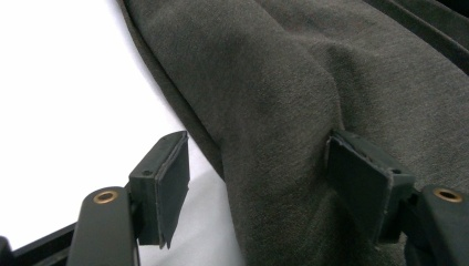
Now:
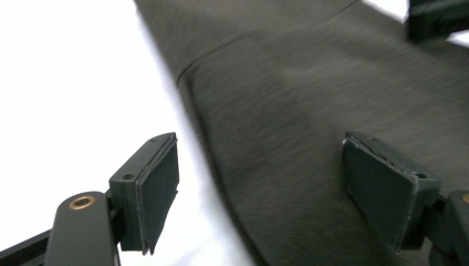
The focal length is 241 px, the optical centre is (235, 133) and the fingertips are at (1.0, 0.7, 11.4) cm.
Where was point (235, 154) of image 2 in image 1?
[177, 60]
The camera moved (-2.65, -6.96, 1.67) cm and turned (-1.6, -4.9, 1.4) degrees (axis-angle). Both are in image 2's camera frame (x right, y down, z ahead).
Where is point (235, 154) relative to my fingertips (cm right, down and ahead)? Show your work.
In image 1: (177, 60)
Lens distortion: small
Without the rotation = (177, 60) rotated by (1.6, 4.9, -1.4) degrees = (196, 55)
Disparity in y = 55 − 154 = -99 px
Pixels from centre = 55 − 133 = -78 px
Depth = (focal length × move down − pixels from centre × move ahead) / disparity = (241 × (-6.96) − (-78) × 1.67) / (-99) = (-1677.36 − (-130.26)) / (-99) = -1547.1 / (-99) = 15.6 cm
Right of the camera = (x − centre x) × depth / focal length = (235 − 235) × 15.6 / 241 = 0.0 cm
Down from the camera = (y − centre y) × depth / focal length = (154 − 133) × 15.6 / 241 = 1.4 cm
From the fingertips = (right, down, depth) − fingertips = (0.0, 1.4, 15.6) − (1.0, 0.7, 11.4) = (-1.0, 0.7, 4.2) cm
Between the fingers? no
